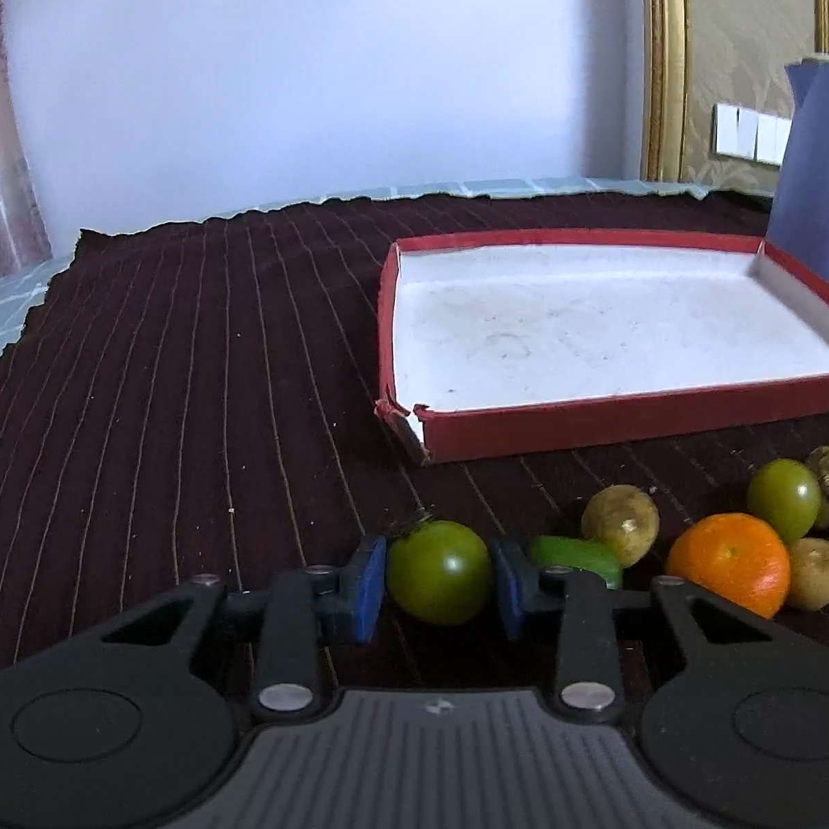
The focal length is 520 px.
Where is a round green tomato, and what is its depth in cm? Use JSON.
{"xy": [437, 571], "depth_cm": 13.5}
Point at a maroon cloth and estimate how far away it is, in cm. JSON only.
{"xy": [177, 419], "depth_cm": 25.0}
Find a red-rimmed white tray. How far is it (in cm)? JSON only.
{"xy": [552, 338], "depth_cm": 29.6}
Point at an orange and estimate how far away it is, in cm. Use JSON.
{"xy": [735, 555], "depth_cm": 13.8}
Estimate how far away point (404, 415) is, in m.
0.19
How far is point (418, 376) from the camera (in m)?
0.27
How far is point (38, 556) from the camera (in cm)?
17.5
